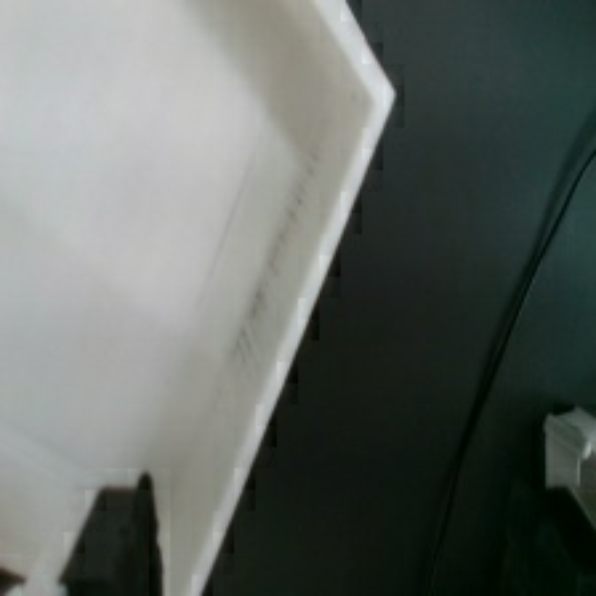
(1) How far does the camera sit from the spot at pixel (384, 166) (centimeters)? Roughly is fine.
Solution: Approximately 25 centimeters
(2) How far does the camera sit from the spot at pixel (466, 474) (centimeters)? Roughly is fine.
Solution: Approximately 34 centimeters
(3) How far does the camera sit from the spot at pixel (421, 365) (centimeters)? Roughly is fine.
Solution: Approximately 30 centimeters
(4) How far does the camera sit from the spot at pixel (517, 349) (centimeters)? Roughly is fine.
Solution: Approximately 34 centimeters
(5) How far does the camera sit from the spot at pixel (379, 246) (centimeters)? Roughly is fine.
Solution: Approximately 26 centimeters
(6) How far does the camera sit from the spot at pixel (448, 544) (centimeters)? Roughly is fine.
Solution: Approximately 35 centimeters
